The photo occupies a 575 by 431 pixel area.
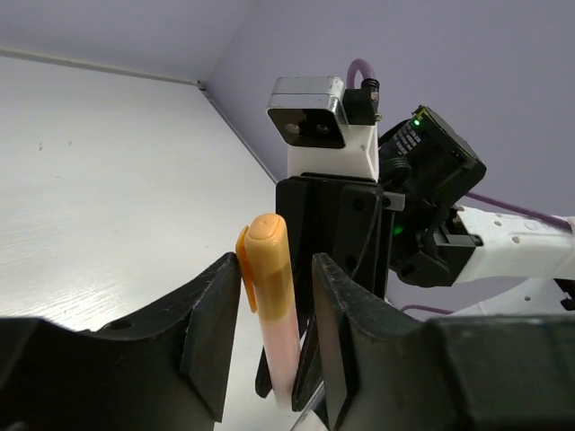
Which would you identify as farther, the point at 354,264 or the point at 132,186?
the point at 132,186

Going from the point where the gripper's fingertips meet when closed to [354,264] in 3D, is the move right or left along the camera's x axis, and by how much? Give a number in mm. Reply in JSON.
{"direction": "right", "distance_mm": 43}

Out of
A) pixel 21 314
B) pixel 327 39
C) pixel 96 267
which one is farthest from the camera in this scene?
pixel 327 39

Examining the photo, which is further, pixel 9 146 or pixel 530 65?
pixel 530 65

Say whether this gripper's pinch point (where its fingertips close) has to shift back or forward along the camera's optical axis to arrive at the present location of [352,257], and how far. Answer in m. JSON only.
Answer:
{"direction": "forward", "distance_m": 0.052}

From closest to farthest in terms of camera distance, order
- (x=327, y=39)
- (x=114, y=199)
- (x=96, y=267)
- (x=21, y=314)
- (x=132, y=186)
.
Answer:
(x=21, y=314), (x=96, y=267), (x=114, y=199), (x=132, y=186), (x=327, y=39)

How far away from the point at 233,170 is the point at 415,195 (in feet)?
1.79

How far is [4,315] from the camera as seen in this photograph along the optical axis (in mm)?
336

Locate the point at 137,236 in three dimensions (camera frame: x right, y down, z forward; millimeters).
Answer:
(-213, 23, 491)

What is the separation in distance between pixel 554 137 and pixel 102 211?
74.7cm

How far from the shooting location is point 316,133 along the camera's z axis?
20.1 centimetres

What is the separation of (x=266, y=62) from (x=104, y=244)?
609mm

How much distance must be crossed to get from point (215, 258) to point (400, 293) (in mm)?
465

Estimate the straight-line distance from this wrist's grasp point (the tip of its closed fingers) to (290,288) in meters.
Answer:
0.01

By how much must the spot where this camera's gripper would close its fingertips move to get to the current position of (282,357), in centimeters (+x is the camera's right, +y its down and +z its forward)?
(0.2, 4.8, 1.6)

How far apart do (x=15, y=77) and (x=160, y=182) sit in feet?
0.85

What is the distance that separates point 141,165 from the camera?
1.914ft

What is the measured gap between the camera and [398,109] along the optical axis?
2.393 feet

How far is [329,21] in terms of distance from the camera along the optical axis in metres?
0.76

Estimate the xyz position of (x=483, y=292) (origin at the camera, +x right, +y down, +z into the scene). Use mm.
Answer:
(403, 149, 725)

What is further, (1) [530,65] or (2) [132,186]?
(1) [530,65]

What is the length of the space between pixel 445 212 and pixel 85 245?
0.41m

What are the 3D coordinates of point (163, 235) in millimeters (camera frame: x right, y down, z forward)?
(-188, 23, 523)

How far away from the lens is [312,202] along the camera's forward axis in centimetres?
21.3

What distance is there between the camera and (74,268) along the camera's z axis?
15.97 inches

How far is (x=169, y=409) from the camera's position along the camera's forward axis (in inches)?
2.55

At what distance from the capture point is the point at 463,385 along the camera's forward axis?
3.0 centimetres
